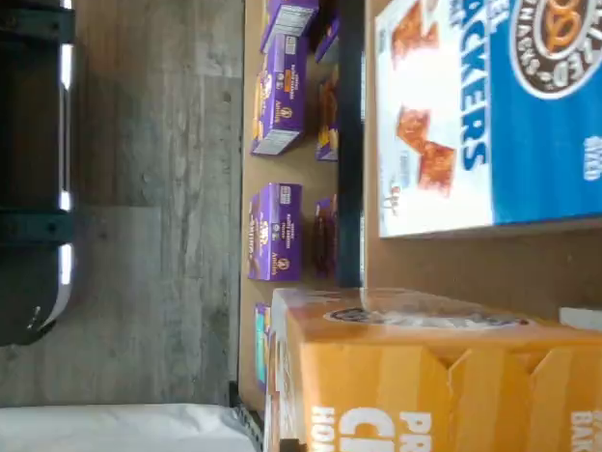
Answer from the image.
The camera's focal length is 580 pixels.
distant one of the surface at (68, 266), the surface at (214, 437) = The surface at (214, 437)
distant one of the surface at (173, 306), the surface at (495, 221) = The surface at (173, 306)
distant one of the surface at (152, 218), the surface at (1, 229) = The surface at (152, 218)
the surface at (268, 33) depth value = 0.962 m
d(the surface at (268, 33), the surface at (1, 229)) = 0.524 m
